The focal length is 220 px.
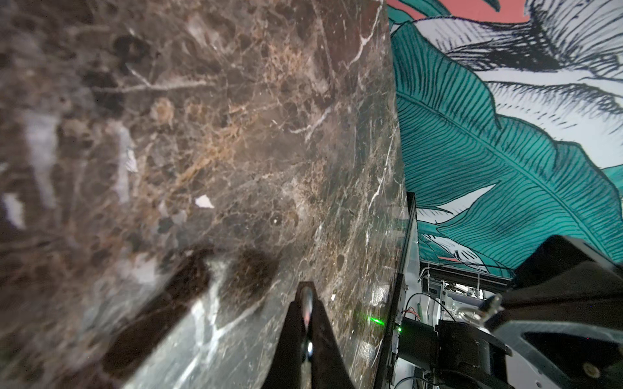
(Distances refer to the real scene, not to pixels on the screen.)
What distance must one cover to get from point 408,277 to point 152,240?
0.559 meters

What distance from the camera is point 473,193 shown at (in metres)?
0.494

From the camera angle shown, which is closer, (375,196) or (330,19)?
(330,19)

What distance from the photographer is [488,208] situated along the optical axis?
1.639 feet

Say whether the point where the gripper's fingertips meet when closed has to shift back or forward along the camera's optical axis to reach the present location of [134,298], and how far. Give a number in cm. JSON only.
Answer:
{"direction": "back", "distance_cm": 1.9}

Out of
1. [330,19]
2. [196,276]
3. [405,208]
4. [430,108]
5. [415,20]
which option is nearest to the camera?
[196,276]

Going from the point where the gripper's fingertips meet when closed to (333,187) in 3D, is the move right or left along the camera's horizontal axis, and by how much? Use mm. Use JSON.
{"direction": "right", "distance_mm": 26}

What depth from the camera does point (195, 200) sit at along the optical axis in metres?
0.091

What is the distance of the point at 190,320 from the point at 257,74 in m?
0.114

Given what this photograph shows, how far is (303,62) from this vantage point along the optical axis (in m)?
0.150

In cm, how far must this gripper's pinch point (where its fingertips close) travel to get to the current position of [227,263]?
4.2

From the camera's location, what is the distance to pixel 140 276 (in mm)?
76

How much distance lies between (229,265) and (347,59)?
195 millimetres

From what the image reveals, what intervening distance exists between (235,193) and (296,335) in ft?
0.211

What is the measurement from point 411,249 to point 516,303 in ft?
1.498

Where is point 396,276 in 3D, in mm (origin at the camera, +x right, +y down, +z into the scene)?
(179, 162, 428)

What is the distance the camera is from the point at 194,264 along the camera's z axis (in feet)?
0.303

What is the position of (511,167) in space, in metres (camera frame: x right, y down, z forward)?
(0.402, -0.037, 0.425)

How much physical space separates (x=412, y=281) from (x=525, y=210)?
28.3 cm

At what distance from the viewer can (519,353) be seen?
0.422 ft

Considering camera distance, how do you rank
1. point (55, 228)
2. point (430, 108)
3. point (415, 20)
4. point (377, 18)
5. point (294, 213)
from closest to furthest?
1. point (55, 228)
2. point (294, 213)
3. point (377, 18)
4. point (415, 20)
5. point (430, 108)

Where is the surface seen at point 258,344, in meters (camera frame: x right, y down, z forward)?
(-0.027, 0.084, 0.124)

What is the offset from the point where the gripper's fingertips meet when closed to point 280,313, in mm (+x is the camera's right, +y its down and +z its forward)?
(-15, 25, 46)

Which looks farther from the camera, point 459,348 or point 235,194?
point 459,348

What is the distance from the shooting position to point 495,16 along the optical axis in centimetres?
31.6

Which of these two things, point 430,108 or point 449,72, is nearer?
point 449,72

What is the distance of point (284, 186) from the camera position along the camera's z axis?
0.138m
